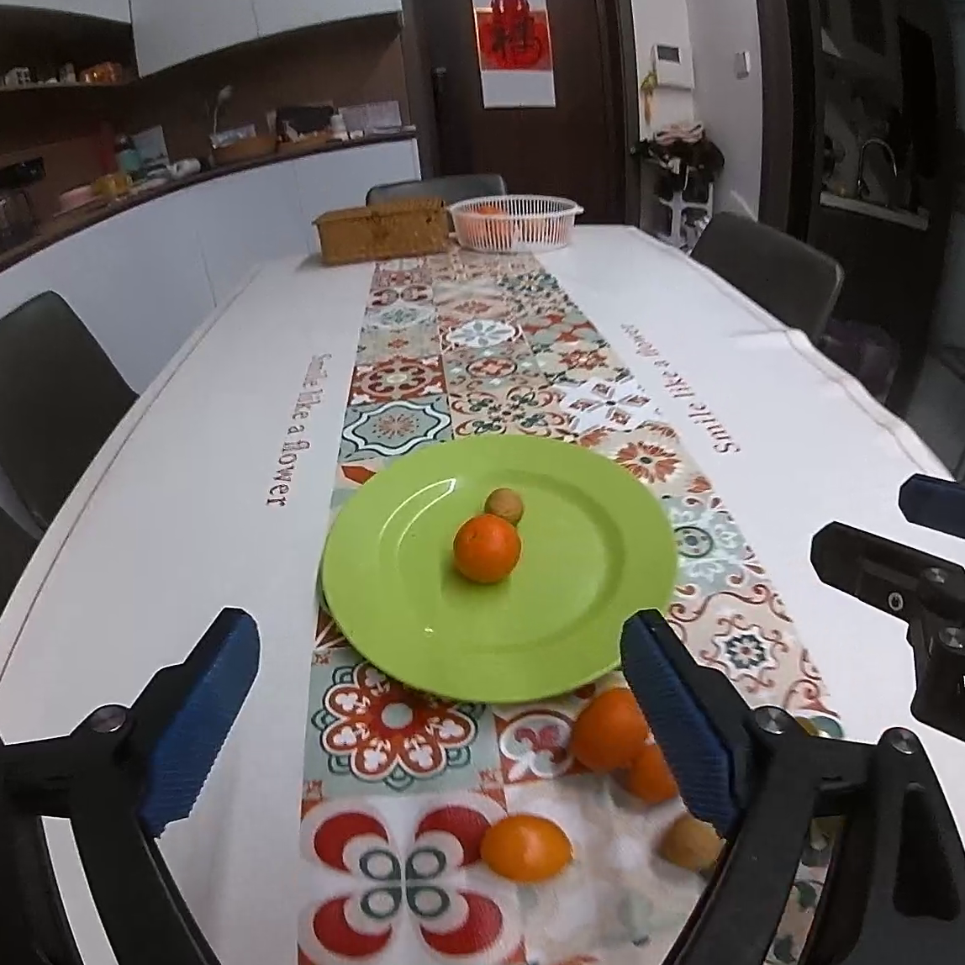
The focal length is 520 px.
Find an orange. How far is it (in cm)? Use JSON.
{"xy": [485, 543], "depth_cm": 29.3}
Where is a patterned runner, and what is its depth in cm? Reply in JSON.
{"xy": [471, 342], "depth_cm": 58.6}
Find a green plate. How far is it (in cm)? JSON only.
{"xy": [536, 634], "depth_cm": 27.2}
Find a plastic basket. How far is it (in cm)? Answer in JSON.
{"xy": [489, 224], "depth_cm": 86.0}
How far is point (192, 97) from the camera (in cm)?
153.8
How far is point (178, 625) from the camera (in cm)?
30.4
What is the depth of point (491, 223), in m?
0.856
